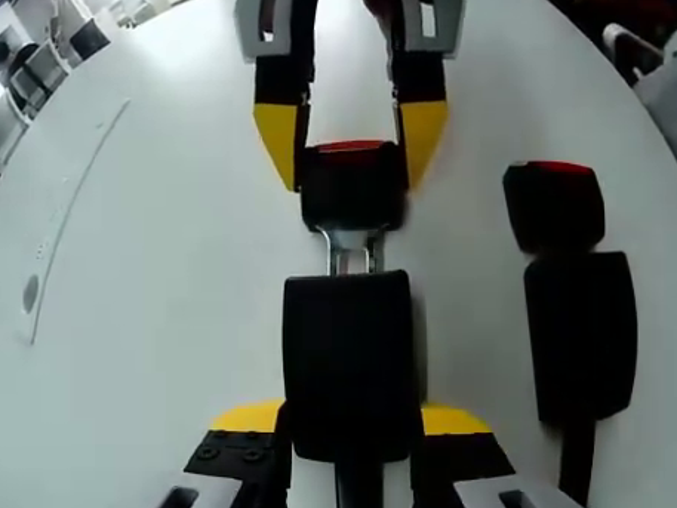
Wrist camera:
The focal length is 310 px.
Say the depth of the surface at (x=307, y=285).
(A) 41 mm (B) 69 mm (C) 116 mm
(C)

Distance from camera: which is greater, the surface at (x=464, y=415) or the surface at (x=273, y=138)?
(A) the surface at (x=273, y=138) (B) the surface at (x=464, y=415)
(A)

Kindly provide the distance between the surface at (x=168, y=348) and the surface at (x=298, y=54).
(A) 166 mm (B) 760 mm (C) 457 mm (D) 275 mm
(A)

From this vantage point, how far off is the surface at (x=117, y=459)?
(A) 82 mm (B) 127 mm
(B)

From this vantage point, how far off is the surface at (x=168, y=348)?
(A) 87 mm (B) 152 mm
(B)

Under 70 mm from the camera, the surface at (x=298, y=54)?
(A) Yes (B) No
(B)

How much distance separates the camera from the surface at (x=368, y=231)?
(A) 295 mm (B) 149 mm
(B)

